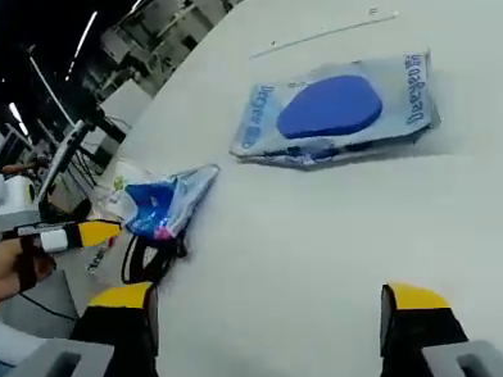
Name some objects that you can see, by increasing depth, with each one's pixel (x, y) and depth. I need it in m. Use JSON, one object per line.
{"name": "blue and white wipes pack", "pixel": [358, 108], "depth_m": 0.224}
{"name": "blue plastic snack bag", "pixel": [162, 209], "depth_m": 0.315}

